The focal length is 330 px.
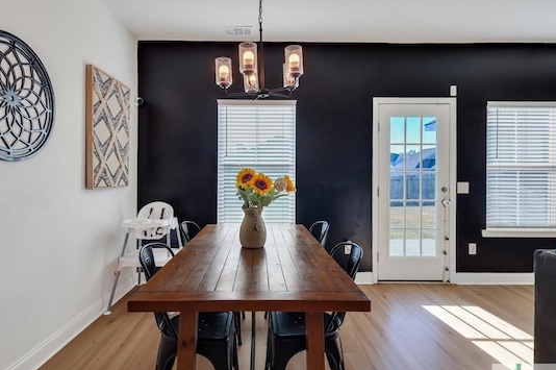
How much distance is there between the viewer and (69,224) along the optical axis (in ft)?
8.17

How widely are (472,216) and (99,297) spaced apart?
4.06m

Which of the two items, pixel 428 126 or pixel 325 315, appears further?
pixel 428 126

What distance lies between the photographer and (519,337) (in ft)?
8.79

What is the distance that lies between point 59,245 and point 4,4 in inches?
61.4

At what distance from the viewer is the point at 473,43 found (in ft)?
13.0

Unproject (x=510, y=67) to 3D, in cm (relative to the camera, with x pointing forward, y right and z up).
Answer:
(401, 271, 137)

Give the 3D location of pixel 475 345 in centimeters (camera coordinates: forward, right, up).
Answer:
(253, 146, -119)

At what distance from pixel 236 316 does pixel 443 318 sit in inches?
73.3

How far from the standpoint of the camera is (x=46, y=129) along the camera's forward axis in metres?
2.20

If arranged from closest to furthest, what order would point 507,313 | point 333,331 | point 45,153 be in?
point 333,331 < point 45,153 < point 507,313

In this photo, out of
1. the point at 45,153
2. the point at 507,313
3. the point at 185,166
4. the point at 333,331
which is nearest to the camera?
the point at 333,331

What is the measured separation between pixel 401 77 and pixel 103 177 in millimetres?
3383

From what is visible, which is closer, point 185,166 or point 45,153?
point 45,153

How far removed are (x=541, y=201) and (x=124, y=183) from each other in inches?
185

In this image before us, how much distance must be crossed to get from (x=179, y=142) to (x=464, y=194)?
337 cm

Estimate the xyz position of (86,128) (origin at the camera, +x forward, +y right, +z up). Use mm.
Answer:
(2713, -1588, 466)

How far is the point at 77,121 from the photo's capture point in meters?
2.61

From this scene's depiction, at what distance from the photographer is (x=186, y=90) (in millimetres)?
3817

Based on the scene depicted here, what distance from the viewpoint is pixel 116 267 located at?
3253mm

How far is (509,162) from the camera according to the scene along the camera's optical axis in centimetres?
400

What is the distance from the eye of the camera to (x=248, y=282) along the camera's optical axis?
4.50 ft

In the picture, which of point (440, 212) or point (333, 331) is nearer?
point (333, 331)
